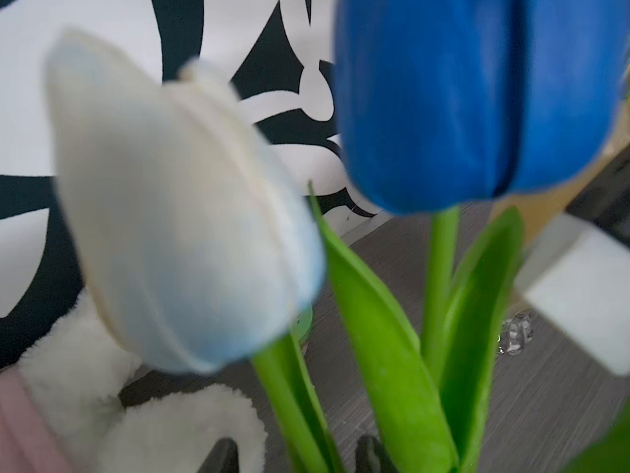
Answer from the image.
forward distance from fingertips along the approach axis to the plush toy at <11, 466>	2.2 in
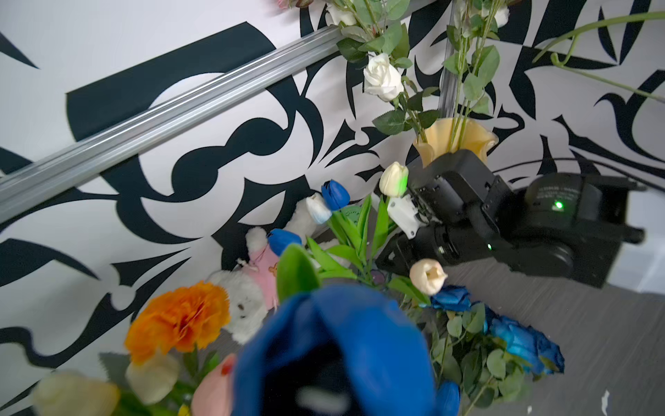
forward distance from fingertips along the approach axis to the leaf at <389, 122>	12.1 in
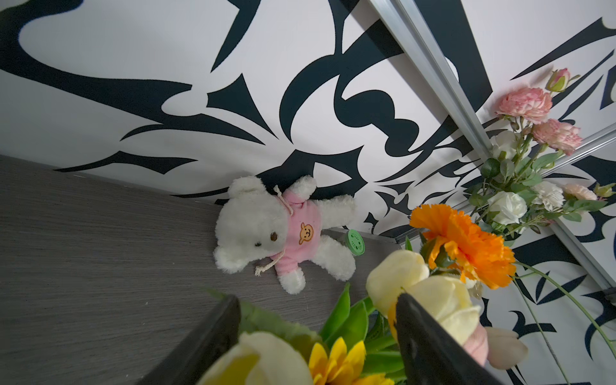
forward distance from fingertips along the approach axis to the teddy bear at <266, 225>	8.6 in
